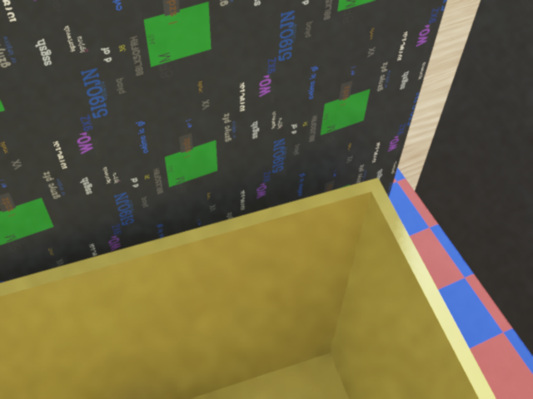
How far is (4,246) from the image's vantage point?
25.9 cm

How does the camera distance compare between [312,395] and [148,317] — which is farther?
[312,395]

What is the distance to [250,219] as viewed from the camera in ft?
0.898

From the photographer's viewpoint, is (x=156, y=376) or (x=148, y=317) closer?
(x=148, y=317)

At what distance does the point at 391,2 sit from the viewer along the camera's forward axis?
0.800 ft

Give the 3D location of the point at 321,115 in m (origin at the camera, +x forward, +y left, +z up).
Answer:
(0.279, -0.021, 0.033)

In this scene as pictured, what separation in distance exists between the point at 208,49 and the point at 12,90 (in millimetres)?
60

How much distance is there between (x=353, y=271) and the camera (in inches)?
13.11

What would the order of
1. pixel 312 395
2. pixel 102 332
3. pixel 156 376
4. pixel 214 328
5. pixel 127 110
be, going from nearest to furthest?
1. pixel 127 110
2. pixel 102 332
3. pixel 214 328
4. pixel 156 376
5. pixel 312 395

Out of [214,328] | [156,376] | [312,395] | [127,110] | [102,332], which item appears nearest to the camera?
[127,110]

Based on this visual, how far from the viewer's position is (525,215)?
0.817 meters

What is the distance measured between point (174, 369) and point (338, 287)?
0.093 m

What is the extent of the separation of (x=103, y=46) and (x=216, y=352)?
0.199 m

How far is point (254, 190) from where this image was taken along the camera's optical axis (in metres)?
0.301

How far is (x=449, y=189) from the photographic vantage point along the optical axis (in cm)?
95.4

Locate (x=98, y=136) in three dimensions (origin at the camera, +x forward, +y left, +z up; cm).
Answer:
(23.5, 5.5, 2.1)

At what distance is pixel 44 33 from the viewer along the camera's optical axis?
0.194 metres

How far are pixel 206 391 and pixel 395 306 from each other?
156 mm

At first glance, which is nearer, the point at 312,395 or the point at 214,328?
the point at 214,328

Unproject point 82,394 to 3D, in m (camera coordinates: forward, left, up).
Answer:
(0.347, 0.089, -0.094)

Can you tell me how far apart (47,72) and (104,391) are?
19.9 cm

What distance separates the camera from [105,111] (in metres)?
0.227

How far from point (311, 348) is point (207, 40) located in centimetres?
23.0
